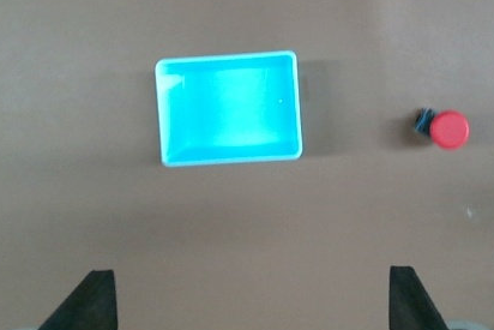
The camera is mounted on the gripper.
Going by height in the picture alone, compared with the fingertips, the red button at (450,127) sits higher.
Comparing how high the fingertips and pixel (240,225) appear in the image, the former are lower.
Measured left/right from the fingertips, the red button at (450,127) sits 17.3 centimeters to the right.
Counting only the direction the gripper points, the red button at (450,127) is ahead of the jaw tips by 29.4 centimeters.
